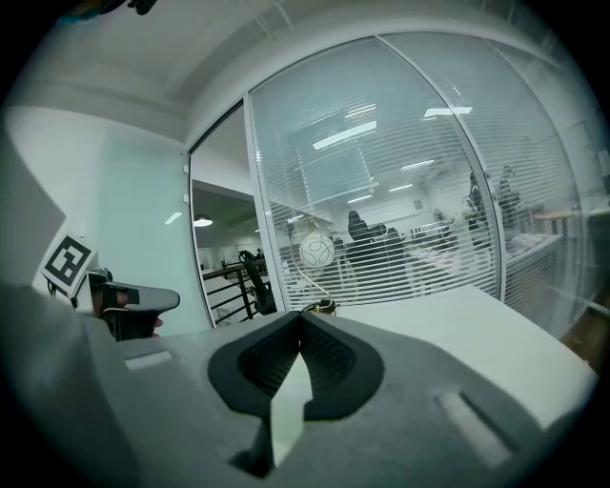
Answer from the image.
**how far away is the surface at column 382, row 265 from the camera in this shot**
53.7 centimeters

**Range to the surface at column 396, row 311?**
42.2 centimeters

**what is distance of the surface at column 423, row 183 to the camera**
45.3 centimeters

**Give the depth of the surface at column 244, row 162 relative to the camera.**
212.7 centimeters

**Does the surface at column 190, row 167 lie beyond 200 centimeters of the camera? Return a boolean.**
false

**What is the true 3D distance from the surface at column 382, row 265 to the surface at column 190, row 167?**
186.4 centimeters

